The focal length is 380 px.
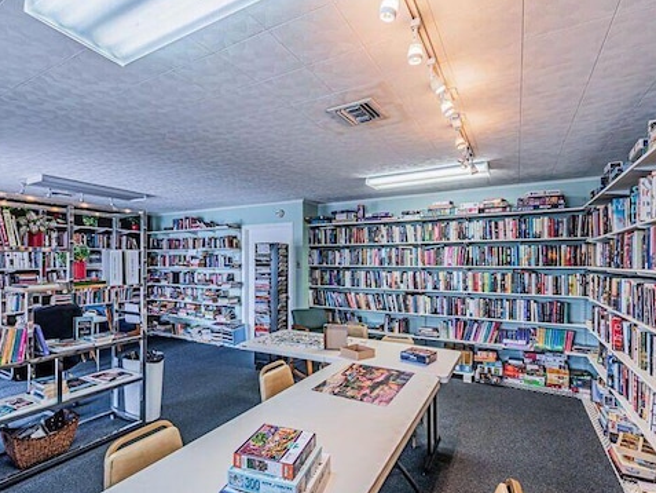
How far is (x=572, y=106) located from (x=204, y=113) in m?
2.41

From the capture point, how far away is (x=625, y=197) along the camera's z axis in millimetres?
3125

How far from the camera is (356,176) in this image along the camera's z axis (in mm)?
4360

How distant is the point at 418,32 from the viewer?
168 centimetres

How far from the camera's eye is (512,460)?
2854 millimetres

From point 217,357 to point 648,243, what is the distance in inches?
208

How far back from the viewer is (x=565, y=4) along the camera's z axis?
5.12 feet

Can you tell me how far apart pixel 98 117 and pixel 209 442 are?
2268 millimetres

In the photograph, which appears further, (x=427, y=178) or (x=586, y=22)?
(x=427, y=178)

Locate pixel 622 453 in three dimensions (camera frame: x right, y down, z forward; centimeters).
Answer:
(210, 148, 273)

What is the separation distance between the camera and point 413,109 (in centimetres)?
254

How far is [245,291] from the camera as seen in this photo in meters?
6.57

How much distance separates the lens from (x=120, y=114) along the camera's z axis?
2.54m

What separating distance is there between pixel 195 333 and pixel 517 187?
5722 mm

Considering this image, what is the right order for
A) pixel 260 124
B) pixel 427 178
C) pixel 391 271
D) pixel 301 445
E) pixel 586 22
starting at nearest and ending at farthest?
pixel 301 445 → pixel 586 22 → pixel 260 124 → pixel 427 178 → pixel 391 271

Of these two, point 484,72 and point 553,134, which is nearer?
point 484,72

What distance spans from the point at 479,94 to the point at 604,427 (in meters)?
3.01

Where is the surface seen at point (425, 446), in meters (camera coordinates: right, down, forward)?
(0.77, 1.60, 2.99)

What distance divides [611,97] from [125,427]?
4476mm

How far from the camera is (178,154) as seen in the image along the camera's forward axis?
3474 mm

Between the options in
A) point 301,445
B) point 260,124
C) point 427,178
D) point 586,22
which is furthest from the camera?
point 427,178

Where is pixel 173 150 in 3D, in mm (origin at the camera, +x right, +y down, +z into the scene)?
(-1375, -843, 3350)

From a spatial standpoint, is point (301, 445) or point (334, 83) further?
point (334, 83)
